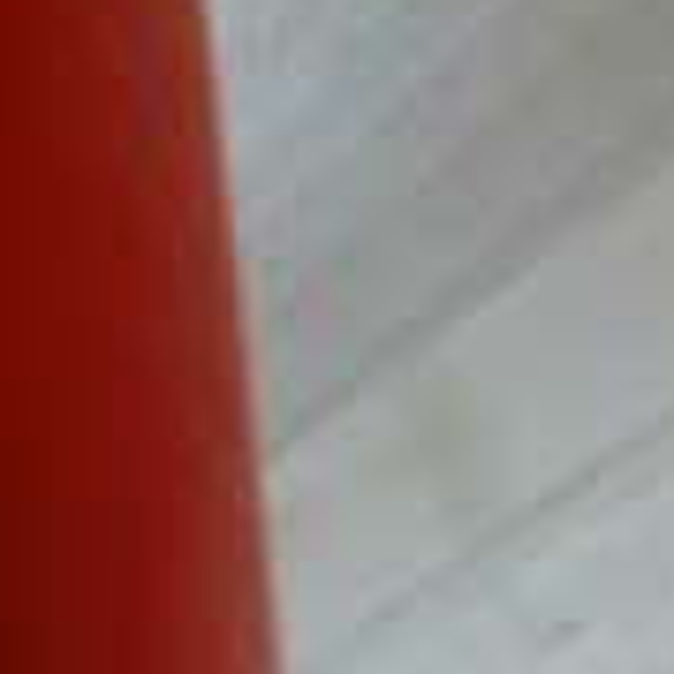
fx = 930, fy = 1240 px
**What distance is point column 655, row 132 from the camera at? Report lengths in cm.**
12.1

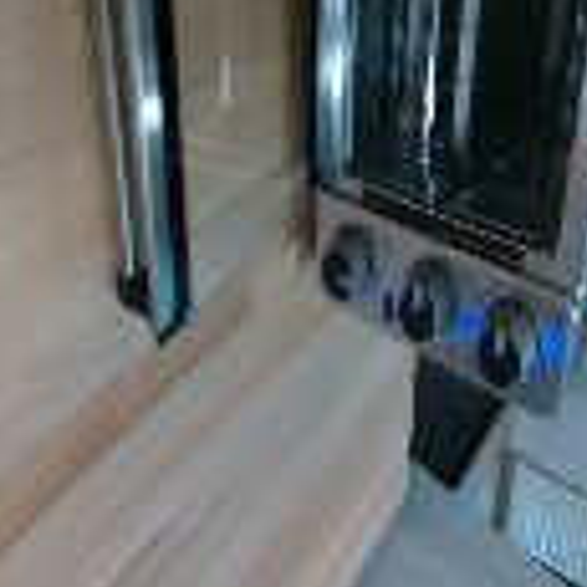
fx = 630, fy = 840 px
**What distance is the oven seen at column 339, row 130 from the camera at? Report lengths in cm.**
47.1

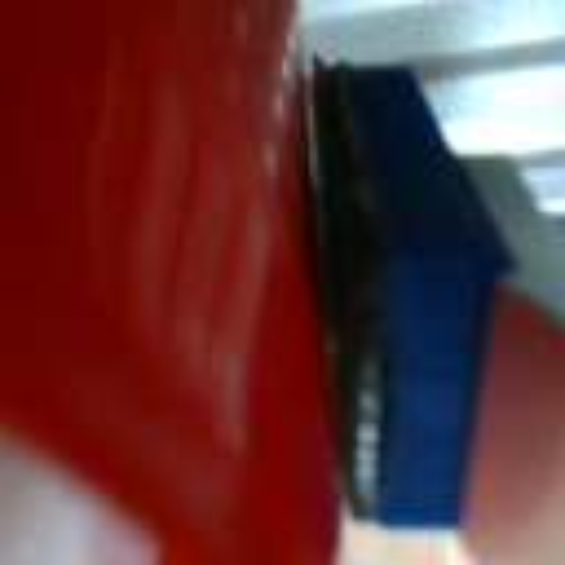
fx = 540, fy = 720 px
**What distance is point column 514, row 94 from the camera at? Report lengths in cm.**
21.7

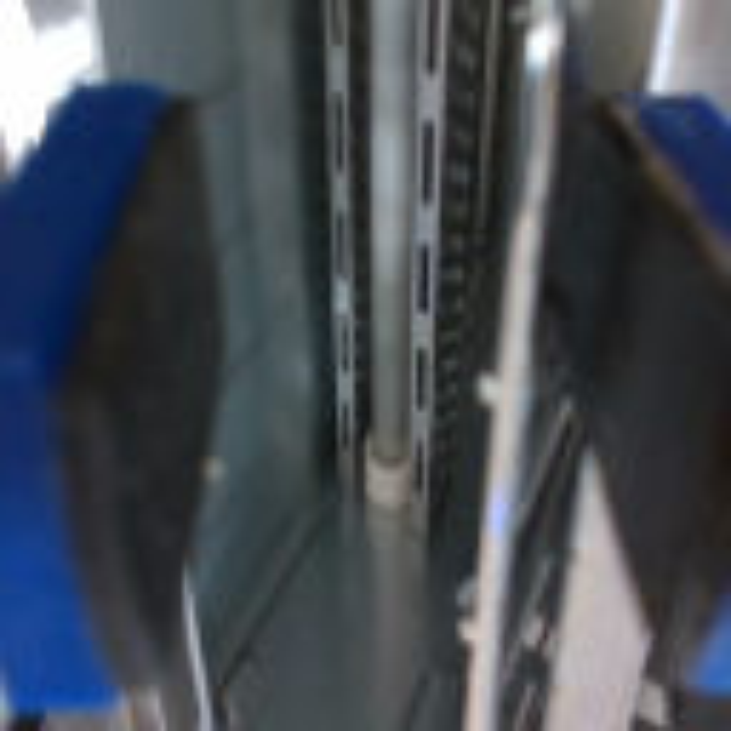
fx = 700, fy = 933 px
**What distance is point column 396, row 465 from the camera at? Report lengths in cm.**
20.7

